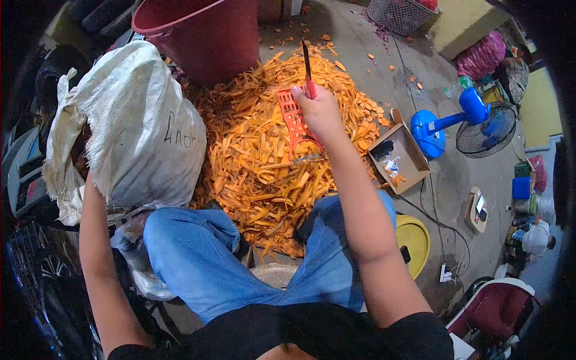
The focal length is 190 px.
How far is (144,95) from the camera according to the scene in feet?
0.897

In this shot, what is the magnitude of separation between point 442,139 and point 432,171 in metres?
0.222

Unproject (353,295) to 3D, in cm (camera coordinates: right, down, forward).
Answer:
(14.3, 23.6, 32.0)

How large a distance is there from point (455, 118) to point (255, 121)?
3.510 feet

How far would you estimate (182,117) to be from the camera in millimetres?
438

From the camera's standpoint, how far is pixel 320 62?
0.740 meters

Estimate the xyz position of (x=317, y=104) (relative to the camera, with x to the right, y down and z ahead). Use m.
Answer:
(0.043, -0.110, 0.236)

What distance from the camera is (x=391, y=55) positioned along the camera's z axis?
0.839 m

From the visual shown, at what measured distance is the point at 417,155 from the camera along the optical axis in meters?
0.703

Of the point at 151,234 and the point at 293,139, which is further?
the point at 151,234

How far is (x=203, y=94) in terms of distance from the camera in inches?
29.09

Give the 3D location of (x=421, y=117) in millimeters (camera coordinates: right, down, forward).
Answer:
(776, -379, 803)

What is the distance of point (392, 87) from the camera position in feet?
2.765

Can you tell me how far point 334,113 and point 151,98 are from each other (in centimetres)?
36.8

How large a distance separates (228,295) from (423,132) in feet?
3.674

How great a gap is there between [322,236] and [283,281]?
213mm

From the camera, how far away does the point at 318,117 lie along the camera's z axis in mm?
237

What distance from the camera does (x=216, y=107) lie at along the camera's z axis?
0.742 metres

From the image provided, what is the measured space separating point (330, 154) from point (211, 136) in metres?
0.641

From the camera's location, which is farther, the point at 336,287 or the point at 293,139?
the point at 336,287
